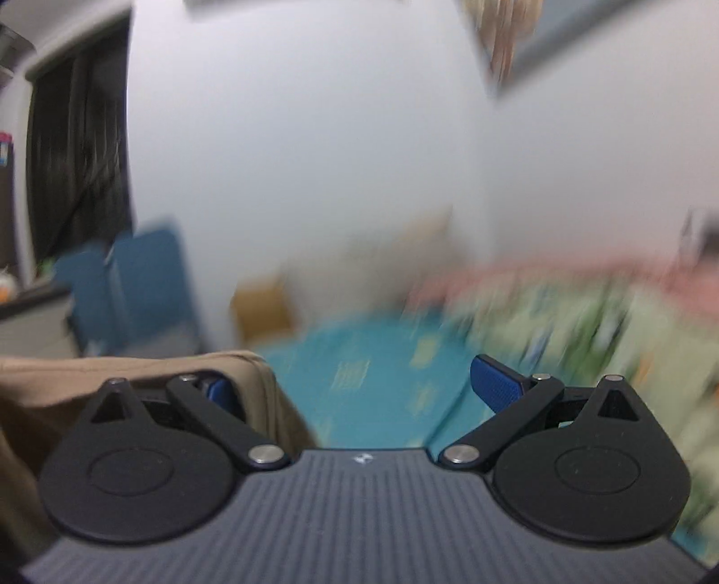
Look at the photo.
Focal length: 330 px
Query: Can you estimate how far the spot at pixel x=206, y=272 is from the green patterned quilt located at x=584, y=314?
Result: 1.33 m
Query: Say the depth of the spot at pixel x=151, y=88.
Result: 1.16 m
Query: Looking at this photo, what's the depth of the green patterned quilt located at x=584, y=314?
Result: 0.51 m
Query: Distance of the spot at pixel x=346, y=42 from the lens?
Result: 1.24 m
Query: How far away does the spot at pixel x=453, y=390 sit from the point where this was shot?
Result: 0.60 m
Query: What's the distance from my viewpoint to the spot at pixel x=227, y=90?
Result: 1.21 m
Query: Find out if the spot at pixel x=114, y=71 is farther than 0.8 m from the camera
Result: Yes
